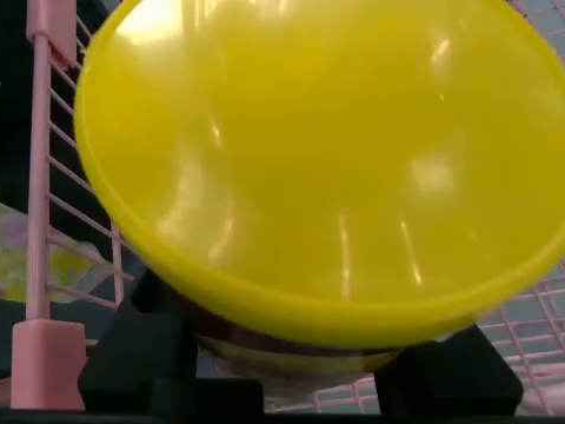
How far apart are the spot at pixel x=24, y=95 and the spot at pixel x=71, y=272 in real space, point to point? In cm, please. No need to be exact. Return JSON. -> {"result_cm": 23}
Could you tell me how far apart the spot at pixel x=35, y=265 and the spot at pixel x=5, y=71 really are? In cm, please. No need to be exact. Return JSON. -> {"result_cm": 34}
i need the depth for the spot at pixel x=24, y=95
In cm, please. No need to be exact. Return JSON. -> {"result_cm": 40}
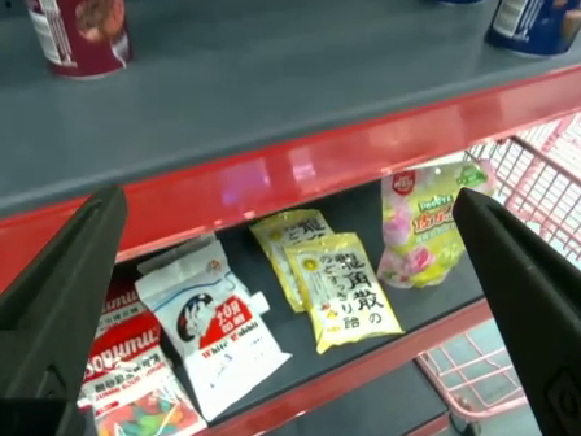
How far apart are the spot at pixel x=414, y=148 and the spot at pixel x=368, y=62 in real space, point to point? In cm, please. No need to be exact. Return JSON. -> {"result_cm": 8}
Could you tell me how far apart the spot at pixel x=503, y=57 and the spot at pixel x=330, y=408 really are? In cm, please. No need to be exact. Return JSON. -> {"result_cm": 81}
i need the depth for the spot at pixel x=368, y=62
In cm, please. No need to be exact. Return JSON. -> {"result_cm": 34}
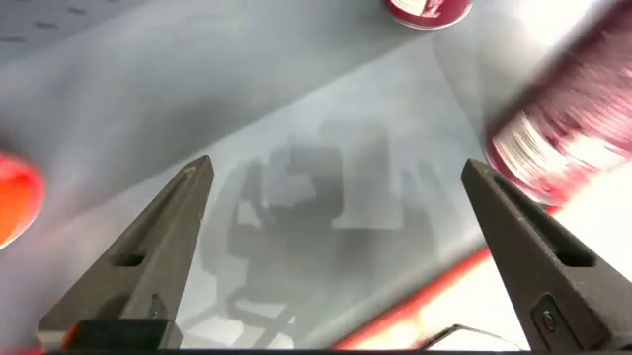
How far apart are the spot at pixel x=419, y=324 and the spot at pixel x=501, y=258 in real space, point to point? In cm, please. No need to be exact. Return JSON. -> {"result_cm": 9}
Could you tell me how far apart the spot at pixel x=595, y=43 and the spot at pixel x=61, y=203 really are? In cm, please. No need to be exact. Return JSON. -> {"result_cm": 29}
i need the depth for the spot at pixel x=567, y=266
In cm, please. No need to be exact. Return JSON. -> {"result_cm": 8}
